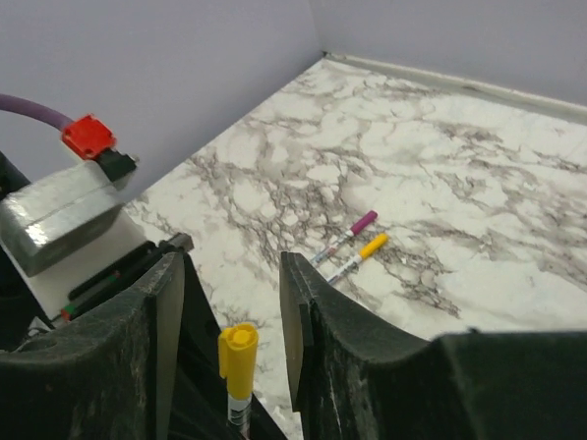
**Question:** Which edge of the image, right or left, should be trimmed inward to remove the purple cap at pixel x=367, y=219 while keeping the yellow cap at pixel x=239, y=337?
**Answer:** right

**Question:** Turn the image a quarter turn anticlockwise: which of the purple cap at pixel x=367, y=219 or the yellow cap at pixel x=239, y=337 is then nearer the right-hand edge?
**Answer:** the yellow cap

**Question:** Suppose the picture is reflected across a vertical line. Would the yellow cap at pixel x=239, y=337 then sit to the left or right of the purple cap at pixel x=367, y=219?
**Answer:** right

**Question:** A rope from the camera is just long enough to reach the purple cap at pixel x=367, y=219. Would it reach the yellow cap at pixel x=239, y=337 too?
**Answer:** yes

